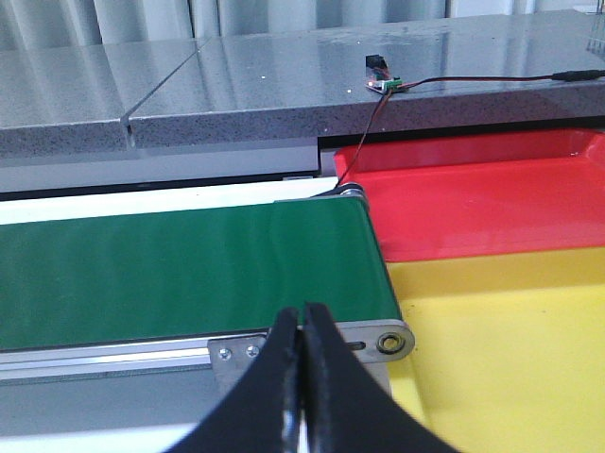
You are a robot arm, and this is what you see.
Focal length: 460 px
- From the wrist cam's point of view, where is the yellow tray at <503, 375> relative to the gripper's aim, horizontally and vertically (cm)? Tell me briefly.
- Shift it 12.8 cm right and 13.2 cm down.
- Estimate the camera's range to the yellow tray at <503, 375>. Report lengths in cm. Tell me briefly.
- Somewhere near 30.3 cm.
